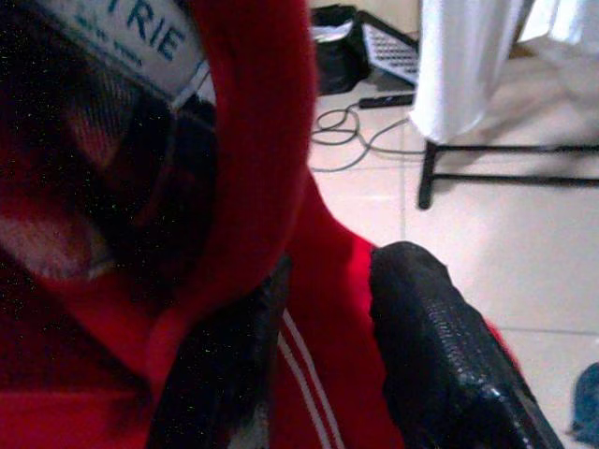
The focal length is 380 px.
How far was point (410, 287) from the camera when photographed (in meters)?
0.072

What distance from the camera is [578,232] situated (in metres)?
0.823

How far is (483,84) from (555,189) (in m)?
0.310

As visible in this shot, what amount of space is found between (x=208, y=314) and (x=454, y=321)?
0.139 ft

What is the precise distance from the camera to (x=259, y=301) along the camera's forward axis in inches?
2.58

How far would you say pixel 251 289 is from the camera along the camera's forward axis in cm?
6.7

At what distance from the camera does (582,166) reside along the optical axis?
921 millimetres

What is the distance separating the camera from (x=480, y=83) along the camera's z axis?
859 millimetres

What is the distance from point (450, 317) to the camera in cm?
6.4

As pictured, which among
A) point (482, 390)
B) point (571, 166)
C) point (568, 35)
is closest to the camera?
point (482, 390)

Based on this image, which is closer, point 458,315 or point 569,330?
point 458,315

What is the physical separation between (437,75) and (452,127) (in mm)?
136

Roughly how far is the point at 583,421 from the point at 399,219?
52.8 centimetres

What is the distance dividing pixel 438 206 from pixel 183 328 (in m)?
0.971

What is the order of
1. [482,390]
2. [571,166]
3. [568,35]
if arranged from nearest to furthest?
[482,390], [568,35], [571,166]

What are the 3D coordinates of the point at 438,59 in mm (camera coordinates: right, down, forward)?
(298, -350, 800)

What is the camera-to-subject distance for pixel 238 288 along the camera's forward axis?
0.220ft

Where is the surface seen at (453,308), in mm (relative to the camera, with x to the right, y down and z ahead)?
(27, 15, 65)

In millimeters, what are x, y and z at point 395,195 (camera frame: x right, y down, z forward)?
(261, -74, 1024)

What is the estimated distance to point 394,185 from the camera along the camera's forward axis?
3.445 ft

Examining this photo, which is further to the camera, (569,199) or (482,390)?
(569,199)

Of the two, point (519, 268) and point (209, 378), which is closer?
point (209, 378)

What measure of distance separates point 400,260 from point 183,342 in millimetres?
46
